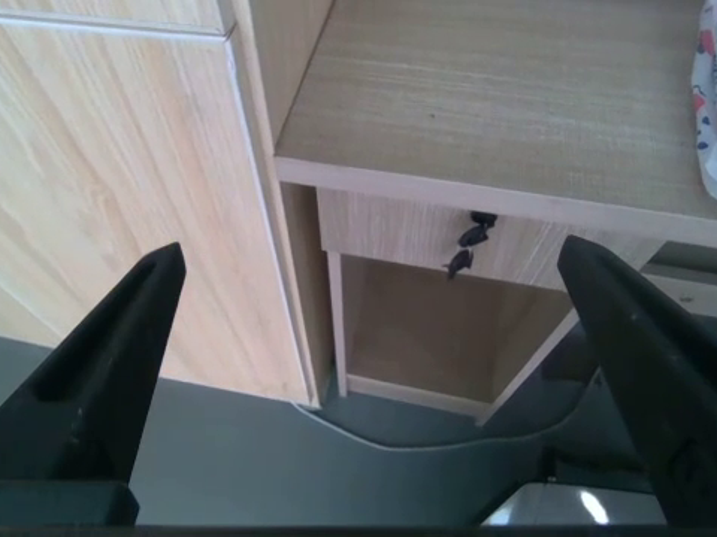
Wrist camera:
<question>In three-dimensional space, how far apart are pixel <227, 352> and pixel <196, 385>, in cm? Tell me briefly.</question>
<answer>distance from pixel <227, 352> to pixel <196, 385> is roughly 31.6 centimetres</answer>
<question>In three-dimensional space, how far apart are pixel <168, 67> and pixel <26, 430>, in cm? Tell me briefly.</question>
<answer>distance from pixel <168, 67> to pixel <26, 430> is roughly 29.6 centimetres</answer>
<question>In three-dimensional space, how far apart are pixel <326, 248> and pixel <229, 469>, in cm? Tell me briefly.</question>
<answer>distance from pixel <326, 248> to pixel <229, 469> is roughly 63.9 centimetres</answer>
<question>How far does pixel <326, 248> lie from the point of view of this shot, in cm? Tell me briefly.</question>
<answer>In camera coordinates, pixel <326, 248> has a depth of 51.2 centimetres.</answer>
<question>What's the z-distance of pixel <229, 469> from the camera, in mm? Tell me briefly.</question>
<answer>Seen from the camera, pixel <229, 469> lies at a depth of 943 millimetres.</answer>
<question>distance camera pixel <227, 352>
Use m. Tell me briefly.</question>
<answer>Pixel <227, 352> has a depth from the camera of 0.770 metres.</answer>
